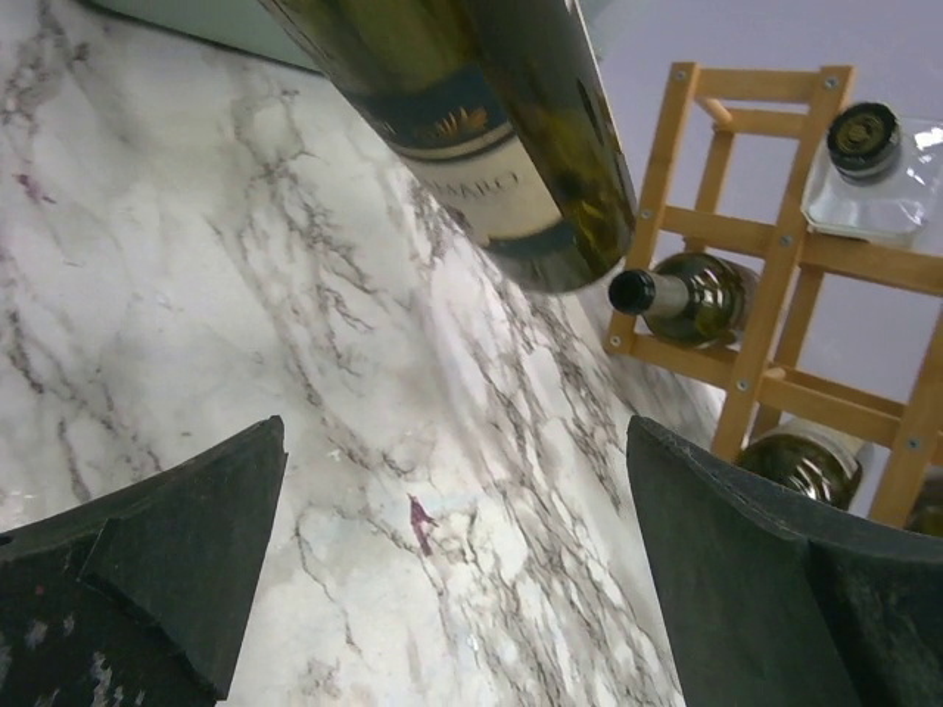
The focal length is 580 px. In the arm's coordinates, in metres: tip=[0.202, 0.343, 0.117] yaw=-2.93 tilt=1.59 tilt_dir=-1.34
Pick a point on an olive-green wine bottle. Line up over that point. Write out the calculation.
Olive-green wine bottle: at (811, 457)
Spot straight below the gripper: (263, 556)
Error right in the image ≈ 0.302 m
Error up in the image ≈ 0.115 m
Image right, in the arm's axes = (cos(yaw), sin(yaw)) = (cos(-2.93), sin(-2.93)) = (-0.978, -0.210)
Image up, in the arm's axes = (-sin(yaw), cos(yaw)) = (0.210, -0.978)
Move = error right × image right + error up × image up = 0.302 × (-0.978, -0.210) + 0.115 × (0.210, -0.978) = (-0.271, -0.176) m
Goal = tip + move = (0.202, 0.343) + (-0.271, -0.176) = (-0.069, 0.167) m
Length of the move = √((-0.271)² + (-0.176)²) = 0.323 m
Lined up before moving (within 0.02 m)? 0.323 ≥ 0.02, so no
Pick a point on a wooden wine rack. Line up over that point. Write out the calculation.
Wooden wine rack: at (755, 379)
Spot straight below the gripper: (263, 556)
Error right in the image ≈ 0.281 m
Error up in the image ≈ 0.176 m
Image right, in the arm's axes = (cos(yaw), sin(yaw)) = (cos(-2.93), sin(-2.93)) = (-0.978, -0.210)
Image up, in the arm's axes = (-sin(yaw), cos(yaw)) = (0.210, -0.978)
Move = error right × image right + error up × image up = 0.281 × (-0.978, -0.210) + 0.176 × (0.210, -0.978) = (-0.238, -0.231) m
Goal = tip + move = (0.202, 0.343) + (-0.238, -0.231) = (-0.036, 0.112) m
Length of the move = √((-0.238)² + (-0.231)²) = 0.332 m
Lined up before moving (within 0.02 m)? 0.332 ≥ 0.02, so no
